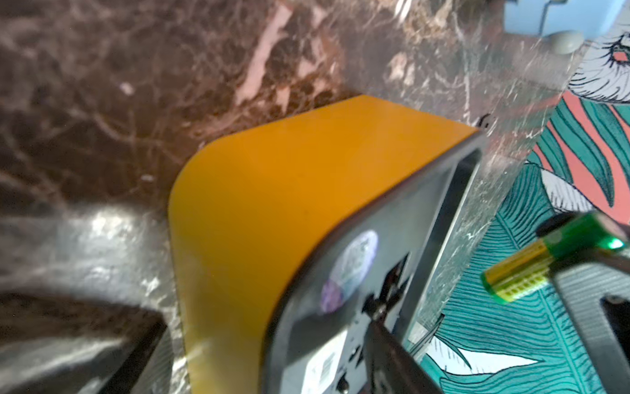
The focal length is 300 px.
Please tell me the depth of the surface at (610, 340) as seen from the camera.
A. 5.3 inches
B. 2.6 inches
A

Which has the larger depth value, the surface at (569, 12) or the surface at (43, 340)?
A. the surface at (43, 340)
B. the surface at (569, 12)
B

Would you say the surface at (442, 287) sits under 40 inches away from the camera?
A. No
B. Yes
B

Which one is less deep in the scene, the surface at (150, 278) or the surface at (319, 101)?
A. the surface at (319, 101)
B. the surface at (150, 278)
B

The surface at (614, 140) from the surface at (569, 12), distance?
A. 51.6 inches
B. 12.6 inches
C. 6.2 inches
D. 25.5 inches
D

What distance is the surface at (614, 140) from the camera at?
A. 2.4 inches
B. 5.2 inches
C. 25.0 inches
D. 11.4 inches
C

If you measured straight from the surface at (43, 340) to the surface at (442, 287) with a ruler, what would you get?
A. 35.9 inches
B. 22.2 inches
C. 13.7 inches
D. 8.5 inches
B

